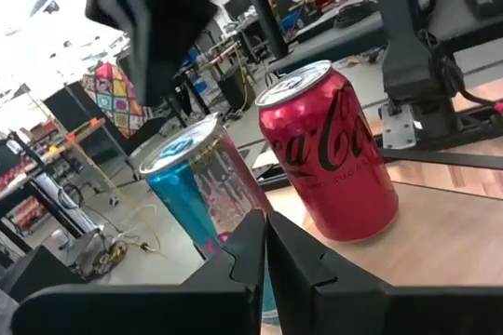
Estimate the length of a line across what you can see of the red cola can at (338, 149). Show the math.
True span ≈ 5.9 cm
Edges: (288, 175), (370, 134)
Apparent span = sqrt((370 - 288)^2 + (175 - 134)^2) = 92 px
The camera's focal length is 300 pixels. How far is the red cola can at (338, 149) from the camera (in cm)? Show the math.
Depth = focal length * true span / apparent span = 300 * 5.9 / 92 = 19.2 cm
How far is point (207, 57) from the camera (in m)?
4.564
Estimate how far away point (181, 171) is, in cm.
13.3
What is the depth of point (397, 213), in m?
0.224
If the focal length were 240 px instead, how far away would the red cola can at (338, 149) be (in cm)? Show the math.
Depth = focal length * true span / apparent span = 240 * 5.9 / 92 = 15.4 cm
